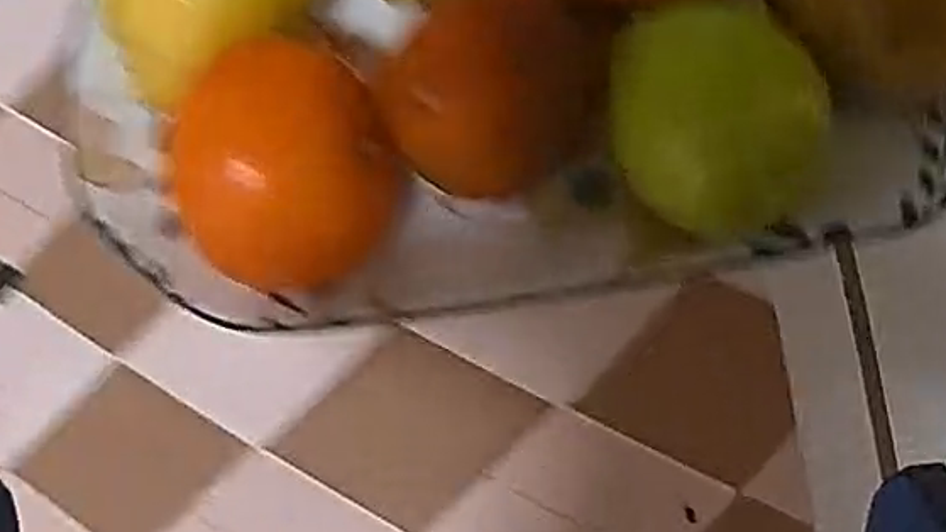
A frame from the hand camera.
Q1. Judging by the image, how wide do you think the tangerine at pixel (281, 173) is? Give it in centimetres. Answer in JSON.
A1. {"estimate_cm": 5.3}

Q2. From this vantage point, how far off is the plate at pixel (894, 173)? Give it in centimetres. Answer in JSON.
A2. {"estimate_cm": 25.1}

